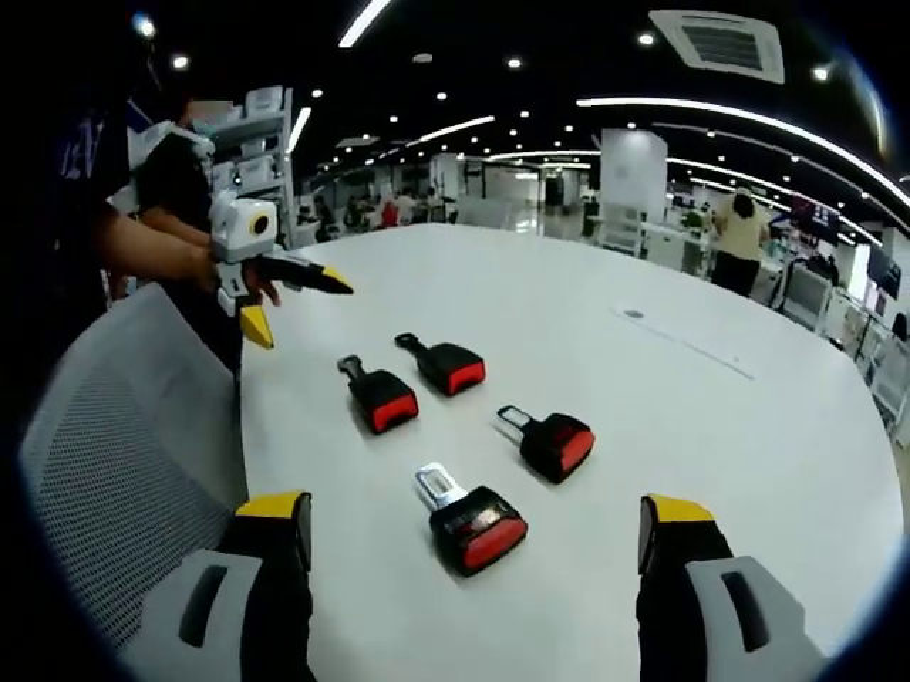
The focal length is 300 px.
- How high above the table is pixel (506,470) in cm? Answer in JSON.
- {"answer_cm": 0.0}
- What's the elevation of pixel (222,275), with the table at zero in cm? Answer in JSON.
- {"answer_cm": 15.5}
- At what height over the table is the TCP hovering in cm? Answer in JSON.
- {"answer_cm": 8.3}
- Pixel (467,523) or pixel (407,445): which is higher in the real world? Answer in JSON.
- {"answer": "pixel (467,523)"}
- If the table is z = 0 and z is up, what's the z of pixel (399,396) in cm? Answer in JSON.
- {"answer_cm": 3.2}
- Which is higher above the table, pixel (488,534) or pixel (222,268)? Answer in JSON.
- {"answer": "pixel (222,268)"}
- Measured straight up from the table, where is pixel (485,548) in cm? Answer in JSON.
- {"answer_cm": 2.4}
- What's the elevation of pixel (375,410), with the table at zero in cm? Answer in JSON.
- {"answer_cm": 3.1}
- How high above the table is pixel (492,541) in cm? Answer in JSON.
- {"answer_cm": 2.5}
